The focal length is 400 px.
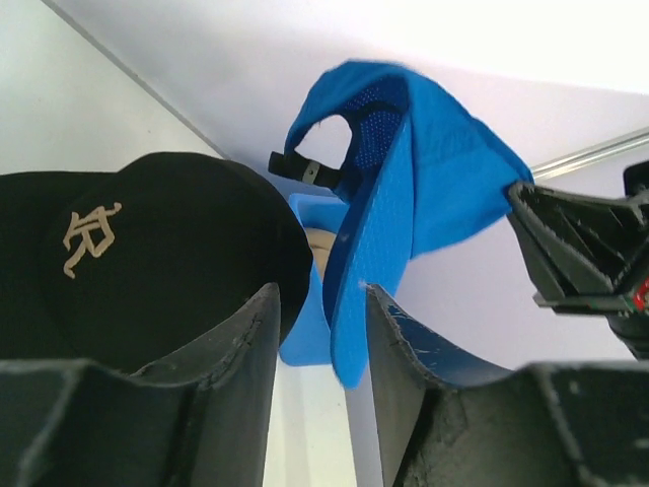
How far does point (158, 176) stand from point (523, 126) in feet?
2.544

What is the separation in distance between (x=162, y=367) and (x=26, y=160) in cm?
41.6

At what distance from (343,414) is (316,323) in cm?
32.3

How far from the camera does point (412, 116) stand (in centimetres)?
19.3

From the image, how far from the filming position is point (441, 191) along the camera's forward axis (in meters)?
0.214

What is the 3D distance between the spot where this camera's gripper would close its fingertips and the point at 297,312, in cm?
15.2

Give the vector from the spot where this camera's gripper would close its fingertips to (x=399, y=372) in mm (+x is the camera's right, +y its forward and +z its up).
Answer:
(17, -69, -7)

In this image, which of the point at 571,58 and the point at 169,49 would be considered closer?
the point at 169,49

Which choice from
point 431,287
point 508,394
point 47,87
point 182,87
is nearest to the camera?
point 508,394

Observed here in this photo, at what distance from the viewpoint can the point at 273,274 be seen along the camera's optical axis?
25.3cm

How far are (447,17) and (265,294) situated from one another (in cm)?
59.8

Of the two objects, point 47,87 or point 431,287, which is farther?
point 431,287

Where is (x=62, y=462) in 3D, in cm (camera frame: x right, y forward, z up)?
(-2.2, 3.2, -1.8)

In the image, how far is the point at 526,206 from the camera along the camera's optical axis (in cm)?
23.4

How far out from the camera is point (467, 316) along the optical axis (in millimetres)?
892

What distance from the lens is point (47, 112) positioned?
41.6 centimetres

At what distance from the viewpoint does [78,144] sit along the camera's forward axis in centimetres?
44.1

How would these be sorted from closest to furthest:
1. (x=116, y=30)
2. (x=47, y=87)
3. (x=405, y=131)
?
(x=405, y=131), (x=47, y=87), (x=116, y=30)

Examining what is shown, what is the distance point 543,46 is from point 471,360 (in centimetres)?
73.1

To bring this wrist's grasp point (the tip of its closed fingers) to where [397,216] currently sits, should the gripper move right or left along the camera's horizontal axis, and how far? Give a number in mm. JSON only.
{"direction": "right", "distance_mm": 37}

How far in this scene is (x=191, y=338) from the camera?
0.755 ft

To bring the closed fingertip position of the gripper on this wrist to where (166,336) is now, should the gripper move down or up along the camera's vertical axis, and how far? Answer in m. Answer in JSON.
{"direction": "down", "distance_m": 0.035}

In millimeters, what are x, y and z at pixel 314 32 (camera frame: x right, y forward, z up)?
(-18, 571, 307)

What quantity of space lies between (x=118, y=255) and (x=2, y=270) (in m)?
0.077

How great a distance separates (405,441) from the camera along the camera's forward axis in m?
0.074

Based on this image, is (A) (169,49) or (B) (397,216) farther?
(A) (169,49)

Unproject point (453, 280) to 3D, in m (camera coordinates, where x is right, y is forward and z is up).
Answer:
(0.300, 0.936, -0.086)
